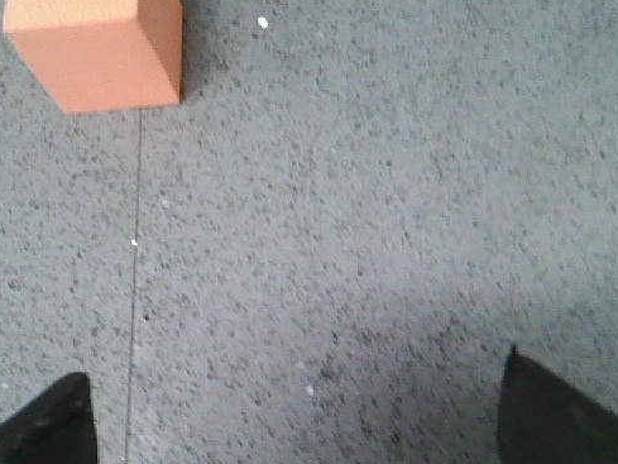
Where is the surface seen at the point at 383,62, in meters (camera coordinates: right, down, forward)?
(0.037, -0.085, 0.316)

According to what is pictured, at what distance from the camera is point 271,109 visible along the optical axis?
0.310m

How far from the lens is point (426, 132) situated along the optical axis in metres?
0.299

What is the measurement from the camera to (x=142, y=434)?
25.2cm

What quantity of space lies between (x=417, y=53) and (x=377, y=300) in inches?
5.14

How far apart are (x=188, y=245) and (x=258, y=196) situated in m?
0.040

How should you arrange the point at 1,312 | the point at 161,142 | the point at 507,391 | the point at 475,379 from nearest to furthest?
the point at 507,391 < the point at 475,379 < the point at 1,312 < the point at 161,142

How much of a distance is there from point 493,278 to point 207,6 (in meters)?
0.206

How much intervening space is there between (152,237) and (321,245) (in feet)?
0.258

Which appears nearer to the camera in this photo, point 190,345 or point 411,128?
point 190,345

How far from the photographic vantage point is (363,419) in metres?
0.250

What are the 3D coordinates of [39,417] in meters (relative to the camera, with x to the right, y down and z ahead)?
(-0.040, 0.028, 0.092)

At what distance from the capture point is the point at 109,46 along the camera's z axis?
27.1 centimetres

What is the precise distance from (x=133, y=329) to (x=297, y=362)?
7.4 centimetres

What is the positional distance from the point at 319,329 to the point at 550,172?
4.99 inches

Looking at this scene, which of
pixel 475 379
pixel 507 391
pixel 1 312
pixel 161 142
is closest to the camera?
pixel 507 391

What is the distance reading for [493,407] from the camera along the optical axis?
0.249 m

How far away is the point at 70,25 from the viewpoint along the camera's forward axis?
10.24 inches

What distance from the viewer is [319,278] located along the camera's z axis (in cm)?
27.4

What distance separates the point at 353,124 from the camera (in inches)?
11.93

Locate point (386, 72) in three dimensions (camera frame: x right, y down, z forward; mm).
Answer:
(38, -79, 314)

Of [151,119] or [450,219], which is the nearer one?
[450,219]

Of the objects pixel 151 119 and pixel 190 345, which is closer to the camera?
pixel 190 345
